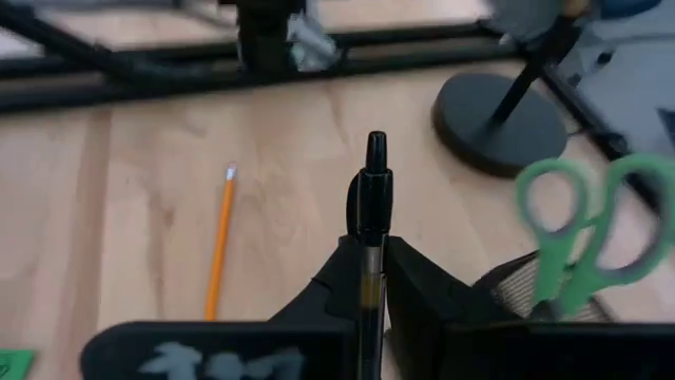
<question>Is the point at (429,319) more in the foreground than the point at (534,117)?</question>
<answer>Yes</answer>
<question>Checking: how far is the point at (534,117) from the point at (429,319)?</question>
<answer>399 mm</answer>
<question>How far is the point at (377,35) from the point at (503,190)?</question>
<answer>253 mm</answer>
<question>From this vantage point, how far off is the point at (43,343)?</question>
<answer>240 mm</answer>
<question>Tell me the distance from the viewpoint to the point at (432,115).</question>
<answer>404 mm</answer>
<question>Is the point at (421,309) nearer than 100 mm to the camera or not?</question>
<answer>Yes</answer>
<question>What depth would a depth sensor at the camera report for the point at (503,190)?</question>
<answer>357 mm</answer>
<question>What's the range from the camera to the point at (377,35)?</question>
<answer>444 mm</answer>
